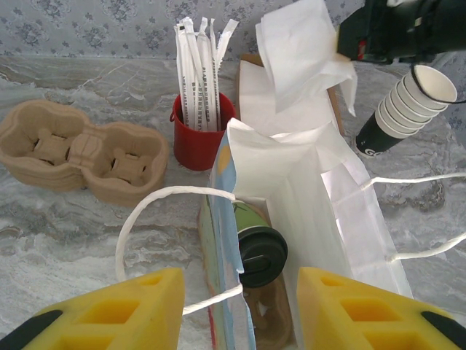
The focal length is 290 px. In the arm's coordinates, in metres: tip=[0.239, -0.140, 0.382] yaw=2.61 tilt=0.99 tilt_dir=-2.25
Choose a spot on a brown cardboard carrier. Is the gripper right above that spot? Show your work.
Brown cardboard carrier: at (52, 149)
Going straight down, the gripper lands at: (184, 327)
Offset right in the picture: about -0.214 m
Offset up in the picture: about 0.220 m
Picture right, in the arm's axes = (cos(yaw), sin(yaw)) = (cos(2.61), sin(2.61)) = (-0.862, 0.507)
Picture up, in the arm's axes = (-sin(yaw), cos(yaw)) = (-0.507, -0.862)
Move = offset right * picture right + offset up * picture up = -0.214 * (-0.862, 0.507) + 0.220 * (-0.507, -0.862) = (0.073, -0.298) m
New position = tip + move = (0.239, -0.140) + (0.073, -0.298) = (0.312, -0.438) m
Length of the move = sqrt(0.073^2 + (-0.298)^2) = 0.307 m
Lined up (within 0.02 m)? 0.307 >= 0.02, so no
